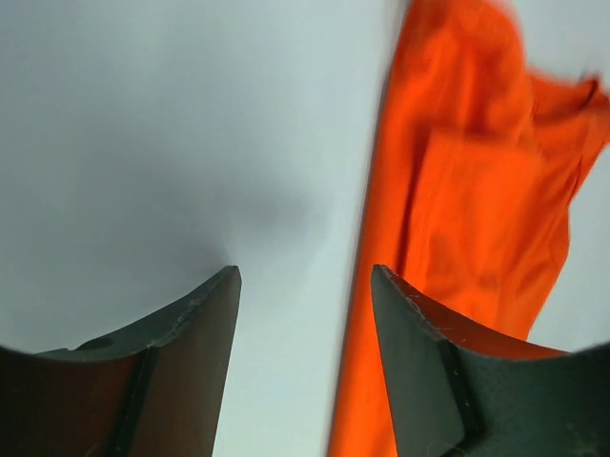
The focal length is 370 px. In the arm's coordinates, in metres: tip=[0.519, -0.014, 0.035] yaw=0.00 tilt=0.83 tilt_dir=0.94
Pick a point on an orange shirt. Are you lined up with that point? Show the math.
Orange shirt: pixel (477, 209)
Where the gripper would land, going straight down: (280, 258)
Gap right in the image ≈ 0.112 m
Gap up in the image ≈ 0.013 m
Image right, in the arm's axes = (cos(yaw), sin(yaw)) = (cos(0.00), sin(0.00)) = (1.000, 0.000)
Image up, in the arm's axes = (-sin(yaw), cos(yaw)) = (0.000, 1.000)
Move = gap right × image right + gap up × image up = 0.112 × (1.000, 0.000) + 0.013 × (0.000, 1.000) = (0.112, 0.013) m
Target = tip + move = (0.519, -0.014) + (0.112, 0.013) = (0.631, -0.001) m
Distance to move = √(0.112² + 0.013²) = 0.113 m
Lined up (within 0.02 m)? 0.113 ≥ 0.02, so no
